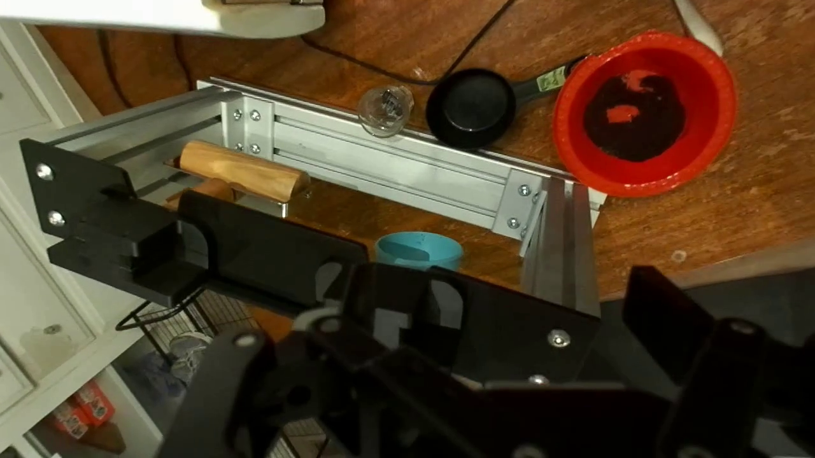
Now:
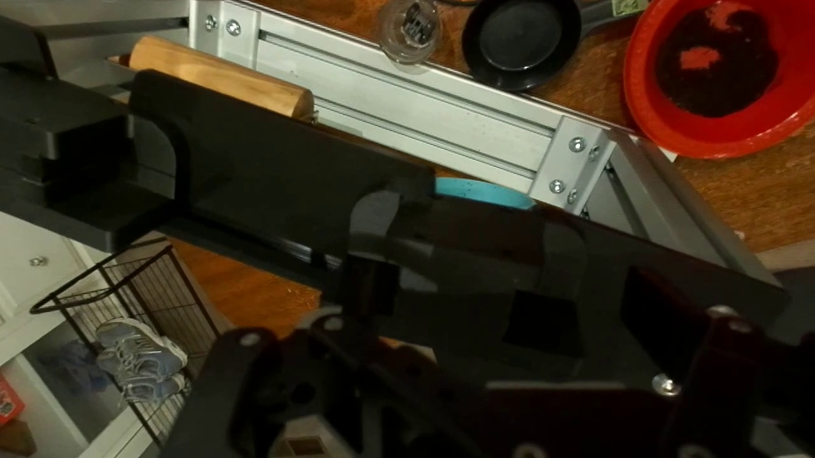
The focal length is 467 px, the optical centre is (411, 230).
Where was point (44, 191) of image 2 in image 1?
[132, 274]
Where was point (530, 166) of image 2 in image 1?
[491, 207]
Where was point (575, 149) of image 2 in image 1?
[523, 193]
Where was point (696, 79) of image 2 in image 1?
[621, 130]
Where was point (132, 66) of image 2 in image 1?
[181, 166]
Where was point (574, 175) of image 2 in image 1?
[524, 214]
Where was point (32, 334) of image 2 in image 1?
[118, 348]
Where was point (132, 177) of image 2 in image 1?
[182, 256]
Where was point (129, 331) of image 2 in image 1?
[196, 343]
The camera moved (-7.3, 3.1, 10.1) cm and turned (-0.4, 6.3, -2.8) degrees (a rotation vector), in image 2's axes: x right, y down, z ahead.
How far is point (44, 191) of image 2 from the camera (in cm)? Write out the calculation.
Same point in image 1: (132, 274)
Lens distortion: small
Corrected for the turn = (132, 274) rotated by (0.4, -6.3, 2.8) degrees = (55, 258)
Disparity in y = 258 - 191 = 67 px
Pixels from centre = 258 - 230 = 28 px
Depth = (focal length × move down - pixels from centre × move ahead) / disparity = (467 × 3.1 - 28 × 10.1) / 67 = (1447.7 - 282.8) / 67 = 1164.9 / 67 = 17.4 cm
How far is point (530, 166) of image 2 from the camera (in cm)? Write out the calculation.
Same point in image 1: (491, 207)
Lens distortion: small
Corrected for the turn = (491, 207) rotated by (0.4, -6.3, 2.8) degrees = (440, 207)
Disparity in x = 440 - 530 = -90 px
Pixels from centre = 440 - 411 = 29 px
Depth = (focal length × move right - pixels from centre × move ahead) / disparity = (467 × (-7.3) - 29 × 10.1) / (-90) = (-3409.1 - 292.9) / (-90) = -3702 / (-90) = 41.1 cm
